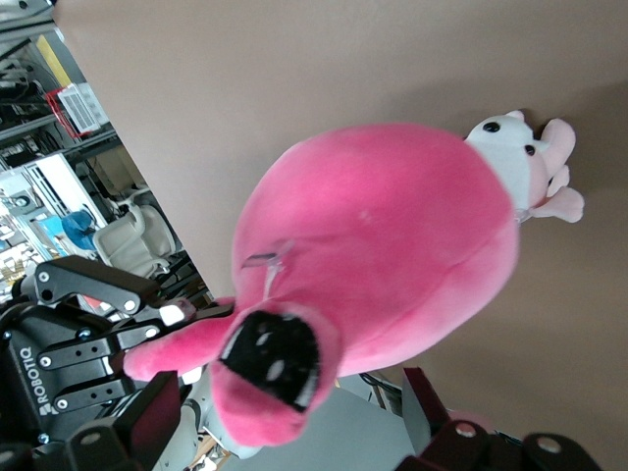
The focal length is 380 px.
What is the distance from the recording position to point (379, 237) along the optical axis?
0.173 m

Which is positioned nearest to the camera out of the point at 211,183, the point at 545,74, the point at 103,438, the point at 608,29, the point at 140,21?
the point at 103,438

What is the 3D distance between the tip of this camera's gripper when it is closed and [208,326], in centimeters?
6.2

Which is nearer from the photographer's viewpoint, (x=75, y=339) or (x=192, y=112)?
(x=75, y=339)

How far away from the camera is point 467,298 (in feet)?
0.607

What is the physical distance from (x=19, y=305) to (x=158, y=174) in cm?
114.8

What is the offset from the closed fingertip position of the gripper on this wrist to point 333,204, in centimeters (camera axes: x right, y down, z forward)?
(1.9, -7.5, 1.6)

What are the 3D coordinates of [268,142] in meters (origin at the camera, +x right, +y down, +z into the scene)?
(-0.101, -0.199, 0.802)

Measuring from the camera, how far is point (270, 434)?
0.435ft

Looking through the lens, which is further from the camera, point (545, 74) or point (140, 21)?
point (140, 21)

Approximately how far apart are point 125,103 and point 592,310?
4.110 feet

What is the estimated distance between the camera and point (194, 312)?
8.62 inches

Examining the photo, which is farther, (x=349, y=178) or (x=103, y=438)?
(x=349, y=178)

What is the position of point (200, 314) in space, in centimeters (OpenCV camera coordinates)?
(-6.7, 4.5, 21.8)

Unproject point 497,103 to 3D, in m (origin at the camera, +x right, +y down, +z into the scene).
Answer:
(0.225, -0.166, 0.467)

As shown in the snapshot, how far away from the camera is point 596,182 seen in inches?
17.55

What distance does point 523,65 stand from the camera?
1.405 ft

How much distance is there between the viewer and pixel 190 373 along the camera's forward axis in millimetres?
212

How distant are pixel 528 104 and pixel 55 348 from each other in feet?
1.678

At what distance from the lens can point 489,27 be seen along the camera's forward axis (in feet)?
1.410

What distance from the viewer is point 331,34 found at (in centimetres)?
56.6

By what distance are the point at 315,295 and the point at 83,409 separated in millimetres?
155

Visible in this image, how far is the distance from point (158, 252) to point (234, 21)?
1.993 metres

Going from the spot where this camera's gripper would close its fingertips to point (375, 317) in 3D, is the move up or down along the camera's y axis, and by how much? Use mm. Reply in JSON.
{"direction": "up", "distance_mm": 25}

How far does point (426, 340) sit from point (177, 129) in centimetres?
100.2

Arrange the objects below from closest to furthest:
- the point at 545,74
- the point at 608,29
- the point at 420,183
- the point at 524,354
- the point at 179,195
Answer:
the point at 420,183 < the point at 608,29 < the point at 545,74 < the point at 524,354 < the point at 179,195

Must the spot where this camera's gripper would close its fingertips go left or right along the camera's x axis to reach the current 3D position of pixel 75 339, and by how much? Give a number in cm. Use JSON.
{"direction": "left", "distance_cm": 12.2}
